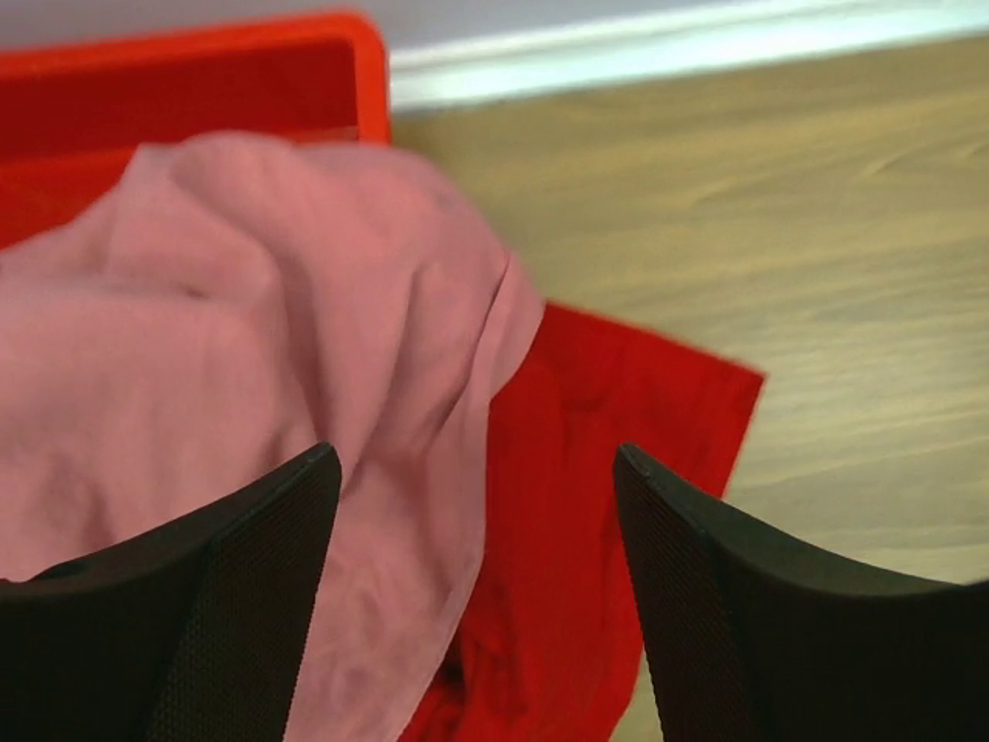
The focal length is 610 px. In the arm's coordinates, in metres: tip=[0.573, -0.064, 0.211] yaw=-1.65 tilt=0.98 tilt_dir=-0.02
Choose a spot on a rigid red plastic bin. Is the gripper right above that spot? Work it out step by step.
Rigid red plastic bin: at (300, 78)
Spot straight below the gripper: (502, 449)
Offset right in the picture ≈ -0.100 m
Offset up in the picture ≈ 0.179 m
Picture right, in the arm's axes = (cos(yaw), sin(yaw)) = (cos(-1.65), sin(-1.65)) = (-0.079, -0.997)
Picture up, in the arm's axes = (-sin(yaw), cos(yaw)) = (0.997, -0.079)
Move = offset right × picture right + offset up × picture up = -0.100 × (-0.079, -0.997) + 0.179 × (0.997, -0.079) = (0.186, 0.086) m
Target = tip + move = (0.573, -0.064) + (0.186, 0.086) = (0.759, 0.022) m
Length of the move = √(0.186² + 0.086²) = 0.205 m
Lined up (within 0.02 m)? 0.205 ≥ 0.02, so no
